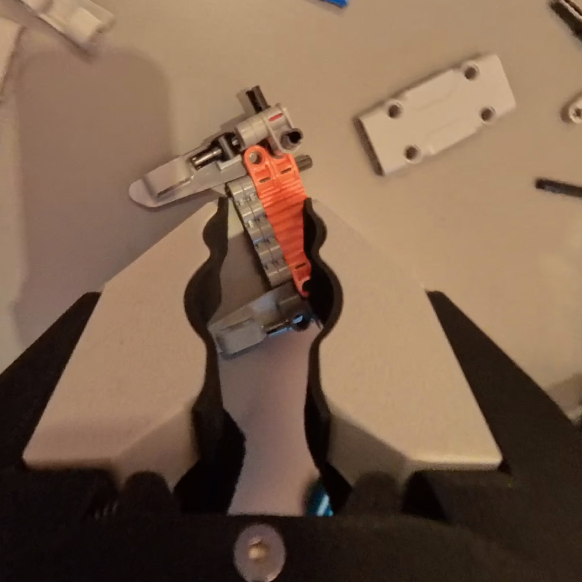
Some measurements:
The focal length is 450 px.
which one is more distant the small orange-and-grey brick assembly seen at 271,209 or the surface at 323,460 The small orange-and-grey brick assembly seen at 271,209.
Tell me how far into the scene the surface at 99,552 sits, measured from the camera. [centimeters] 5.2 cm.
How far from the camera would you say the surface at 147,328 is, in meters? 0.084 m.
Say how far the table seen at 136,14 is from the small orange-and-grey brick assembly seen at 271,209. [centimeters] 7.8 cm.
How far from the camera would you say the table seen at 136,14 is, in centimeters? 13.4 cm.
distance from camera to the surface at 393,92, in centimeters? 15.9 cm.
